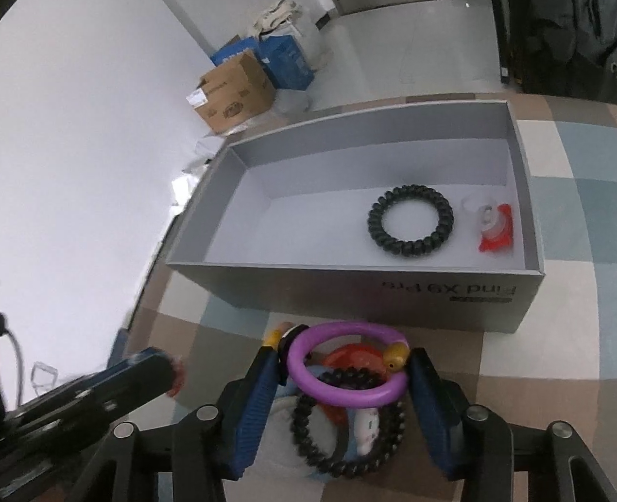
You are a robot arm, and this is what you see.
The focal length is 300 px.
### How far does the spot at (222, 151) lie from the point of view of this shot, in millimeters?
337 millimeters

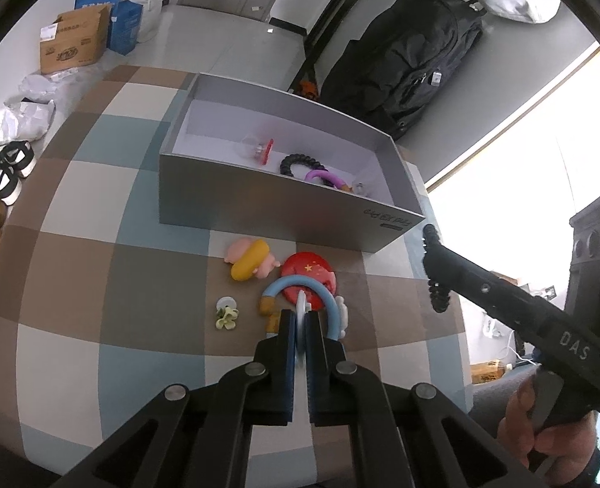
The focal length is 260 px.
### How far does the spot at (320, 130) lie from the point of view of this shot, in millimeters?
209 millimeters

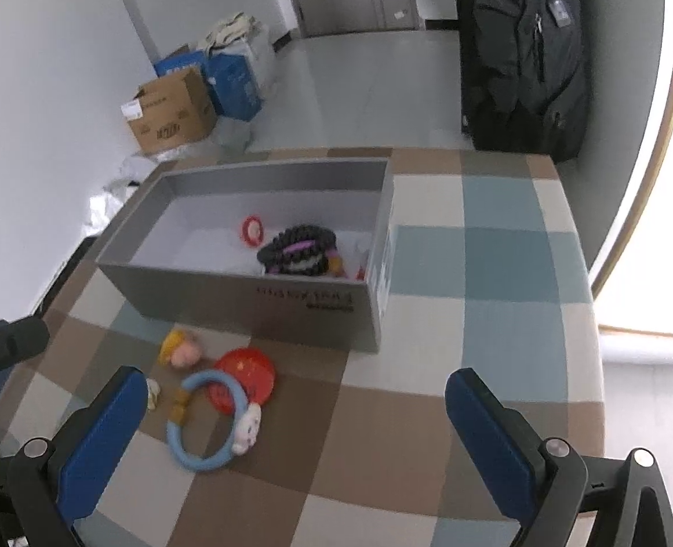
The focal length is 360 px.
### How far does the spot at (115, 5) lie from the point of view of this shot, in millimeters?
813 millimeters

